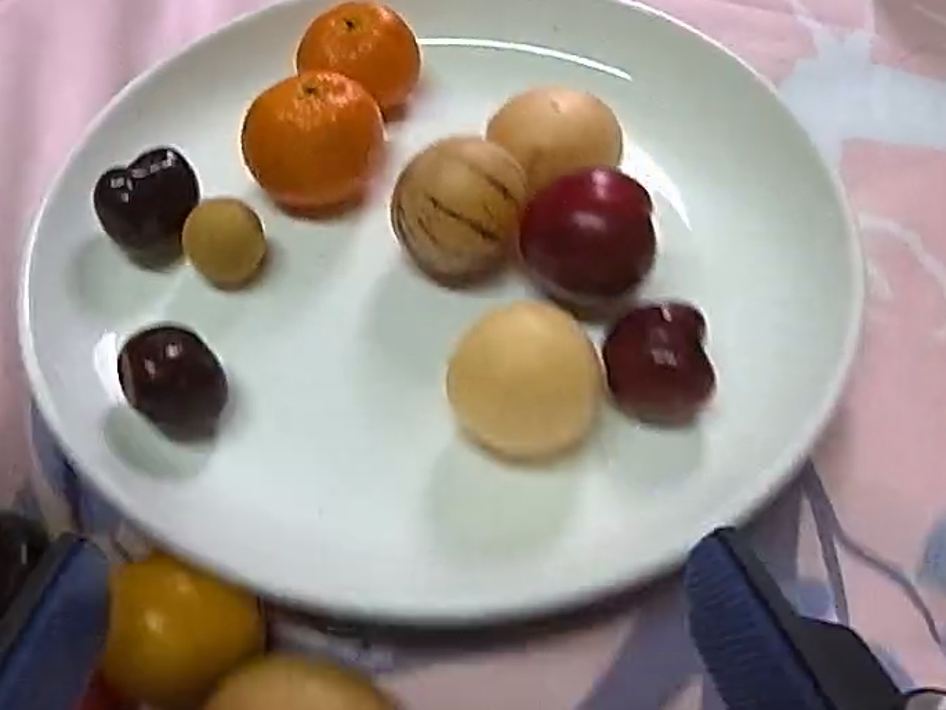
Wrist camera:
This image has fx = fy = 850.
**If I'm looking into the lens and want the yellow tomato seen at (181,626) moved next to the pale yellow fruit seen at (526,365), do I move it to my left or right?**
Left

**If the robot must push one through a tight opening, which is the riskier choice, the pale yellow fruit seen at (526,365) or the white oval plate seen at (343,496)?**
The white oval plate

**From the camera's view, which way should the yellow tomato seen at (181,626) not be slid if it is meant to get closer to the pale yellow fruit seen at (526,365) sideways: right or left?**
Left

**If both sat the same distance from one lamp, which of the pale yellow fruit seen at (526,365) or the white oval plate seen at (343,496) would cast the larger shadow?**
The white oval plate

